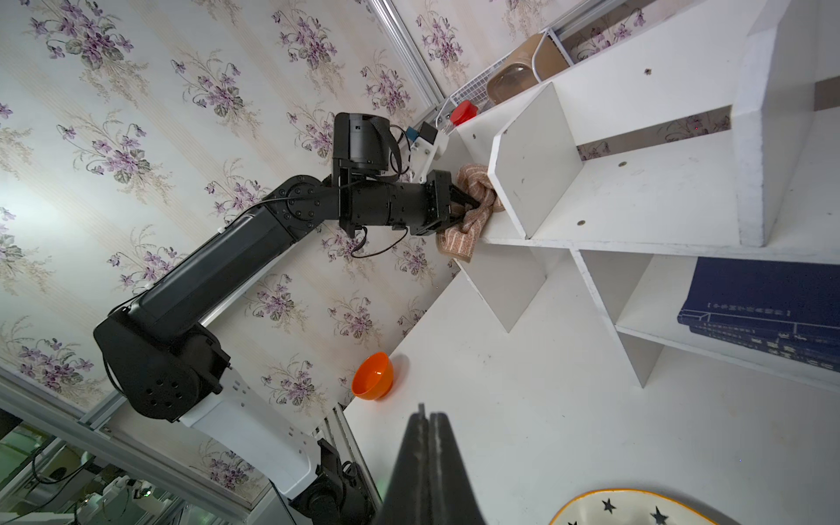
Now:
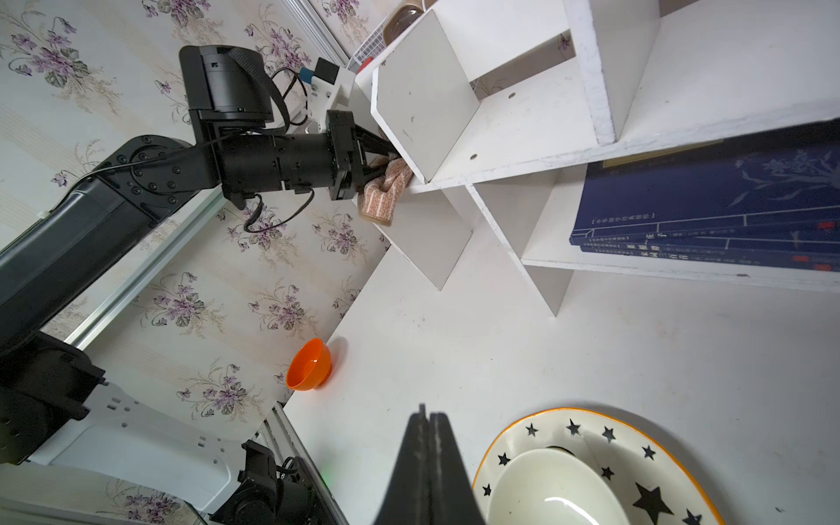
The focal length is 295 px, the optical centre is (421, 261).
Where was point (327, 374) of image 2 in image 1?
[389, 388]
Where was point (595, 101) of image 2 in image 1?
[743, 210]
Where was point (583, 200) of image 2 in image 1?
[696, 279]
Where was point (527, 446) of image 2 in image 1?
[601, 520]
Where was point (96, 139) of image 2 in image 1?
[239, 158]
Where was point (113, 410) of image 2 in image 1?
[235, 390]
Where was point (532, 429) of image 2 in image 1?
[609, 505]
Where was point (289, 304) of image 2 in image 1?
[361, 314]
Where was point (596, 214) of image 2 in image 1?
[712, 297]
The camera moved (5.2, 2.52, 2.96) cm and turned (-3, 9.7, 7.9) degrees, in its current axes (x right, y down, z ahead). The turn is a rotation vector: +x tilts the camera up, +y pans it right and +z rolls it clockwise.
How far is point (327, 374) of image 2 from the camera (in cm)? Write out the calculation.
In image 1: (389, 388)
Lens distortion: small, but non-square pixels can throw off triangulation
Depth ≈ 66.8 cm
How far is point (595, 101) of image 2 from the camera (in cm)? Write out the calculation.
In image 1: (743, 210)
Lens distortion: small, but non-square pixels can throw off triangulation
Depth ≈ 17.3 cm
